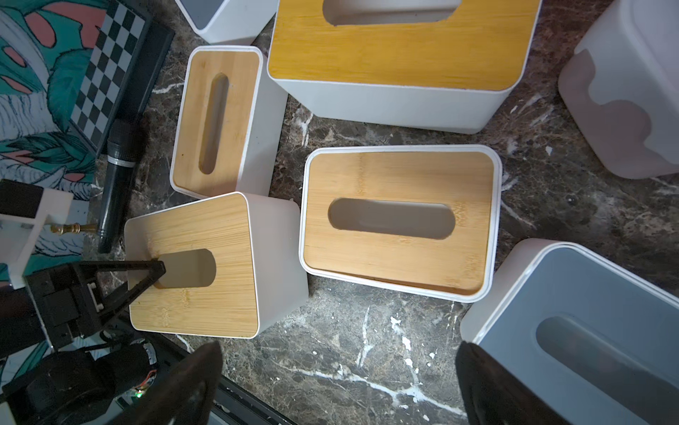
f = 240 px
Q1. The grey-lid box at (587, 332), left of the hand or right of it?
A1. Right

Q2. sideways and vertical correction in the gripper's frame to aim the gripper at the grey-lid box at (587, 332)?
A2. Right by 18.3cm / down by 5.8cm

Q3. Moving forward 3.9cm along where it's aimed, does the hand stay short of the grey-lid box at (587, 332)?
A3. Yep

